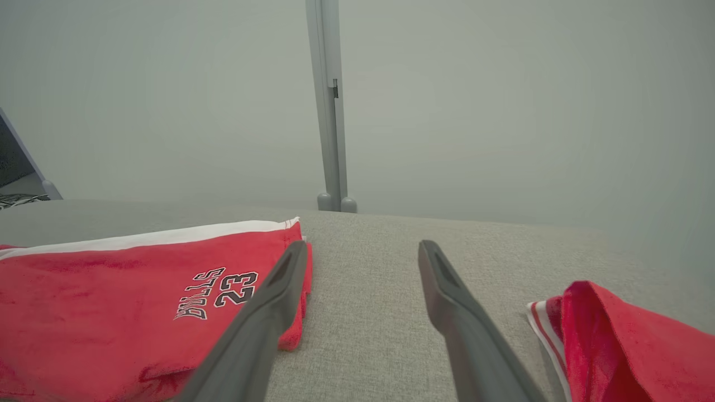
(1) Point (441, 223) — depth in m?
Solution: Roughly 0.365 m.
(2) Point (488, 271) — depth in m?
Solution: Roughly 0.272 m.
(3) Point (629, 145) — depth in m?
Solution: Roughly 0.502 m.
(4) Point (408, 295) — depth in m?
Solution: Roughly 0.243 m.
